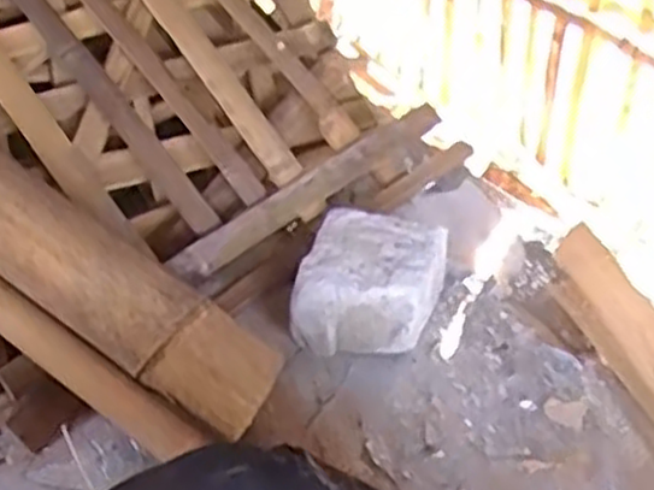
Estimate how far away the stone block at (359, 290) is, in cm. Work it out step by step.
Edge pixels: (293, 284), (444, 284)
True span ≈ 14.0 cm
Span in pixels = 444 − 293 = 151 px
Focal length ≈ 890 px
Distance = focal length × true span ÷ span in pixels = 890 × 14.0 ÷ 151 = 82.5 cm
